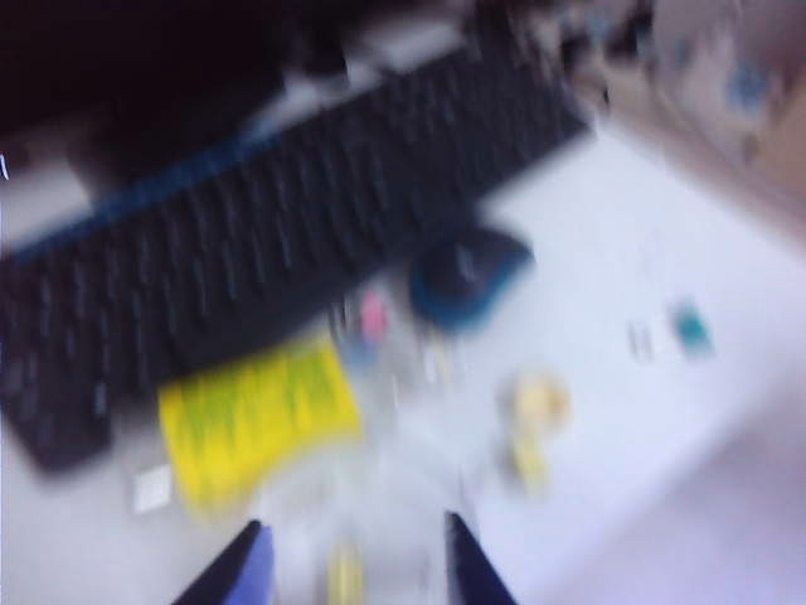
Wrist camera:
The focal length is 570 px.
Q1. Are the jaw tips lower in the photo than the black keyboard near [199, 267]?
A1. Yes.

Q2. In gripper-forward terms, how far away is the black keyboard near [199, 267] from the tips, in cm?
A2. 23.5 cm along the approach axis.

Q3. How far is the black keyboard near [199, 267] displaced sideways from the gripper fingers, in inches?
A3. Something like 4.6 in left.

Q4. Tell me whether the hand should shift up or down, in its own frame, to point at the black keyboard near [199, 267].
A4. Move down.

